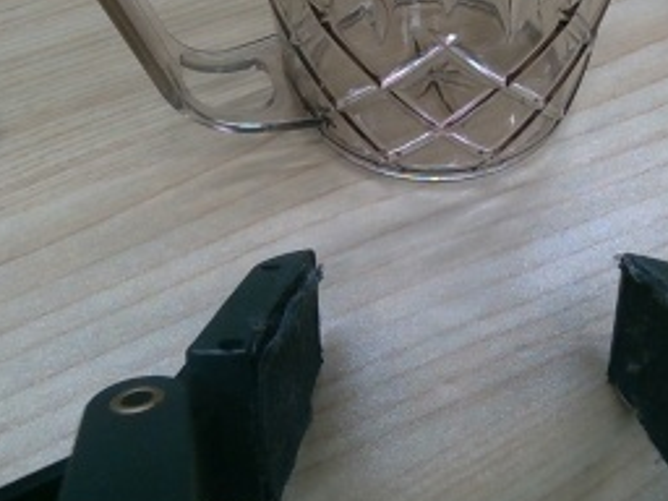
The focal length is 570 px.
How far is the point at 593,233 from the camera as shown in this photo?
4.54 inches

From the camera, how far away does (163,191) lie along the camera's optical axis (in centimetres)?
13.4

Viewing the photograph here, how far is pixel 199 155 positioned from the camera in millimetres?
139

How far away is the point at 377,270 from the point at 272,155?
4.0cm

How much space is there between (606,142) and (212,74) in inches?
3.91

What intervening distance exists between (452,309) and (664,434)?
46 millimetres

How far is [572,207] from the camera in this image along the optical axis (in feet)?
0.392

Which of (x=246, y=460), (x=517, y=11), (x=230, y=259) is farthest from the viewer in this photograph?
(x=230, y=259)

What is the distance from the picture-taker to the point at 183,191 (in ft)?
0.436

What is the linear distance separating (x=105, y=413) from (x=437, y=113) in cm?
7.9

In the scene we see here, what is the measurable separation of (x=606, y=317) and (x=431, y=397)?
0.126 feet

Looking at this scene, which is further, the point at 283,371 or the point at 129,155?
the point at 129,155

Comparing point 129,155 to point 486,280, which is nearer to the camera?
point 486,280

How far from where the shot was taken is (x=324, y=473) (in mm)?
97

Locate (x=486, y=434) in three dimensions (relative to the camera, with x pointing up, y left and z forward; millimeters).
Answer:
(-33, -27, 96)

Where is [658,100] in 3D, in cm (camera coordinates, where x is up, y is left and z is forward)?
(3.8, -8.2, 13.3)

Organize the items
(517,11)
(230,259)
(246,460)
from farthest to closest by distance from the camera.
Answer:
(230,259) > (517,11) > (246,460)

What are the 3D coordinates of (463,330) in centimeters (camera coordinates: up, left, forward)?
(-1.6, -2.5, 10.7)

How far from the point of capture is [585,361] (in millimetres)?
101

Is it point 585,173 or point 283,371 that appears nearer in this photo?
point 283,371

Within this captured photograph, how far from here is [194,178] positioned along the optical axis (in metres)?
0.135

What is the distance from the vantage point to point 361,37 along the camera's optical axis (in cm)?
10.0

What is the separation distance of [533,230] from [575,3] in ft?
0.148
